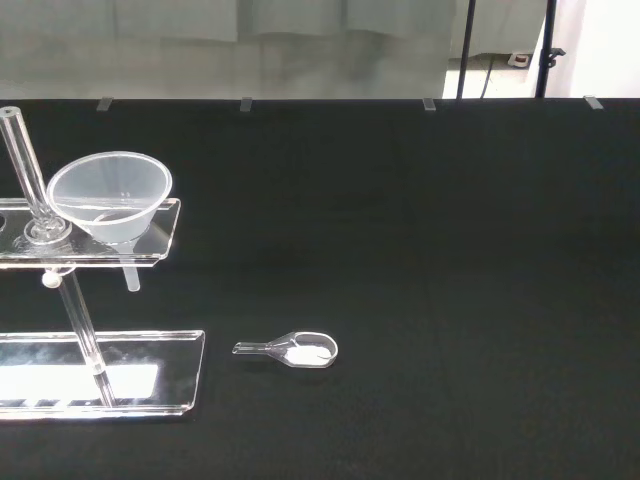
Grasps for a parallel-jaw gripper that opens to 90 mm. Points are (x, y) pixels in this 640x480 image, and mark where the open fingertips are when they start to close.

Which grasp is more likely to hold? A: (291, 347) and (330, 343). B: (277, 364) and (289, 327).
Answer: B

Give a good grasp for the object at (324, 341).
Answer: [[298, 327], [331, 379]]

